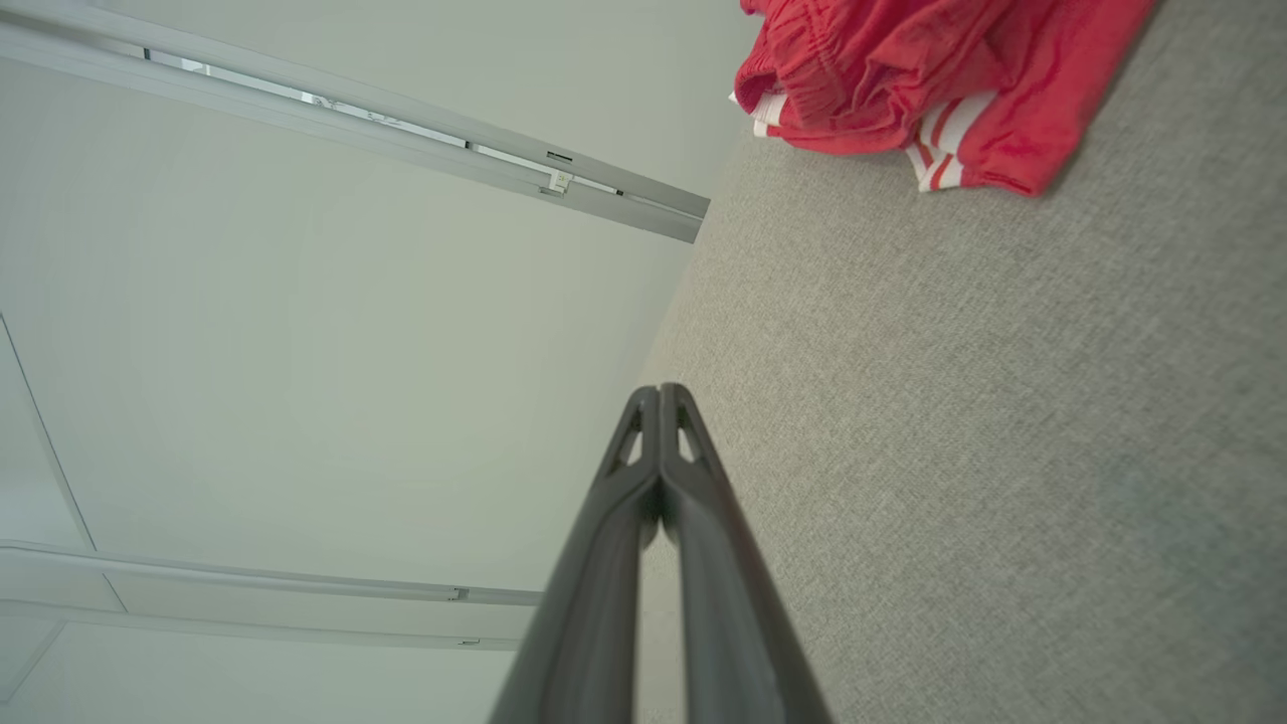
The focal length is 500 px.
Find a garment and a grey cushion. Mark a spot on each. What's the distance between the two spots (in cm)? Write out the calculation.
Garment: at (869, 73), depth ≈ 15.1 cm
Grey cushion: at (980, 363), depth ≈ 15.7 cm
Difference in the image plane ≈ 9.8 cm
Depth difference = 15.7 - 15.1 = 0.6 cm
Straight-line distance = √(difference in the image plane² + depth difference²) = √(9.8² + 0.6²) = 9.8 cm
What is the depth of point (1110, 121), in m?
0.13
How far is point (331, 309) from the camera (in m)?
0.77
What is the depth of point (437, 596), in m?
1.18
